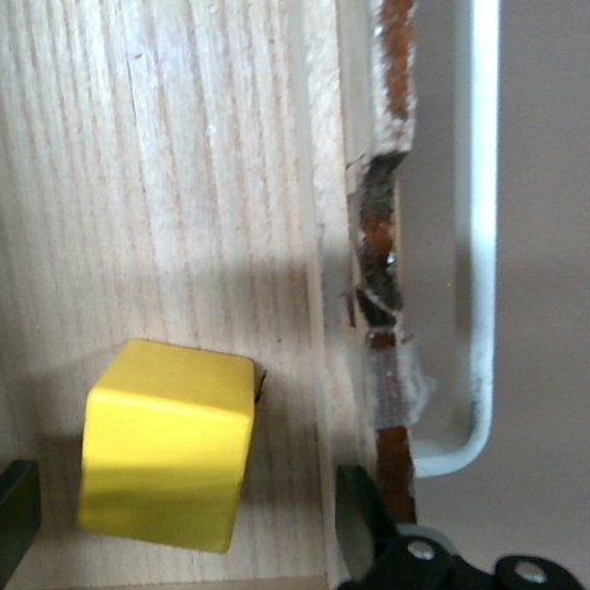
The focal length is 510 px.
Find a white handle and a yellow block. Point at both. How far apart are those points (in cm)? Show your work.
White handle: at (446, 454), depth ≈ 15.9 cm
Yellow block: at (169, 408), depth ≈ 14.2 cm
Difference in the image plane ≈ 8.7 cm
Depth difference = 15.9 − 14.2 = 1.7 cm
Distance = √(difference in the image plane² + depth difference²) = √(8.7² + 1.7²) = 8.9 cm
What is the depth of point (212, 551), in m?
0.150
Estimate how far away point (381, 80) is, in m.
0.103
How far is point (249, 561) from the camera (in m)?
0.205
